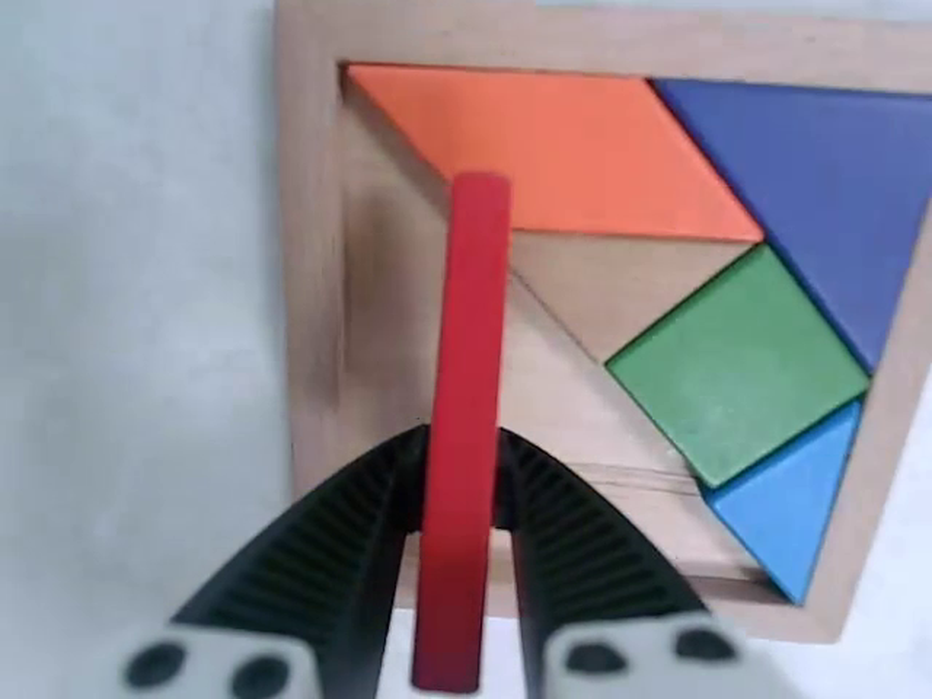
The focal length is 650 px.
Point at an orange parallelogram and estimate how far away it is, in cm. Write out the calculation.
Position in the image: (568, 139)
Edges: (549, 232), (558, 74)
Size in pixels = √((558 - 549)² + (232 - 74)²) = 158 px
Actual size ≈ 2.5 cm
Depth = focal length × actual size / size in pixels = 650 × 2.5 / 158 = 10.3 cm
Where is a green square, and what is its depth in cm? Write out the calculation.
Position in the image: (740, 364)
Edges: (663, 432), (818, 312)
Size in pixels = √((818 - 663)² + (432 - 312)²) = 196 px
Actual size ≈ 3.5 cm
Depth = focal length × actual size / size in pixels = 650 × 3.5 / 196 = 11.6 cm
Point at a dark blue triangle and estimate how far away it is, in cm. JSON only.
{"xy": [824, 175], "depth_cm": 10.9}
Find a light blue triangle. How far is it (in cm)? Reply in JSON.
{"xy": [787, 497], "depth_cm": 13.0}
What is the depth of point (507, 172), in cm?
11.1
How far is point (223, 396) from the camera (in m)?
0.138
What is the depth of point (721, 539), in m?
0.143
